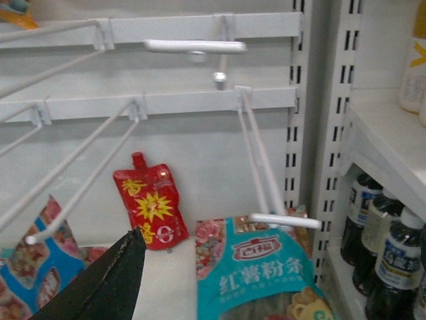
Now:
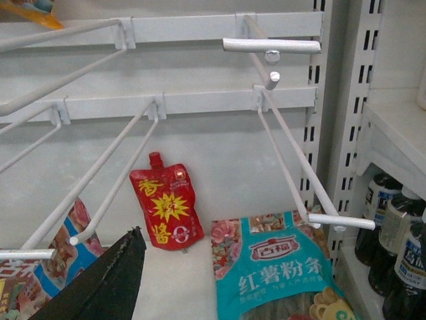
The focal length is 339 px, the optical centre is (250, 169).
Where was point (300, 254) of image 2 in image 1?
[282, 254]
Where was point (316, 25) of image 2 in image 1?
[295, 26]
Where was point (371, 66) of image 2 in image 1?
[352, 66]
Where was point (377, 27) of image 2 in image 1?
[358, 27]
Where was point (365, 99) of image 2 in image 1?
[347, 99]
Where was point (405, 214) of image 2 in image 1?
[385, 214]
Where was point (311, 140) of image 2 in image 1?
[295, 140]
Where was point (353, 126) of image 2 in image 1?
[336, 126]
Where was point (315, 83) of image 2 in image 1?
[297, 83]
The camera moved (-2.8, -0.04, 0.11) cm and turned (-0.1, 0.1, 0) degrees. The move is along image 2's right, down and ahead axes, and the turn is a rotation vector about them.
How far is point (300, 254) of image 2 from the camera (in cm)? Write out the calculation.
Same point in image 1: (282, 254)
Lens distortion: small
Corrected for the turn = (282, 254) rotated by (0.1, -0.1, 0) degrees = (281, 253)
Parallax in x = 281 − 300 = -19 px
Pixels from centre = 281 − 250 = 31 px
Depth = (focal length × move right − pixels from centre × move ahead) ÷ parallax = (339 × (-2.8) − 31 × 0.11) ÷ (-19) = (-949.2 − 3.41) ÷ (-19) = -952.61 ÷ (-19) = 50.1 cm
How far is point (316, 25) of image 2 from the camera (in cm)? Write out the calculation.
Same point in image 1: (295, 26)
Lens distortion: small
Corrected for the turn = (295, 26) rotated by (0.1, -0.1, 0) degrees = (294, 25)
Parallax in x = 294 − 316 = -22 px
Pixels from centre = 294 − 250 = 44 px
Depth = (focal length × move right − pixels from centre × move ahead) ÷ parallax = (339 × (-2.8) − 44 × 0.11) ÷ (-22) = (-949.2 − 4.84) ÷ (-22) = -954.04 ÷ (-22) = 43.4 cm
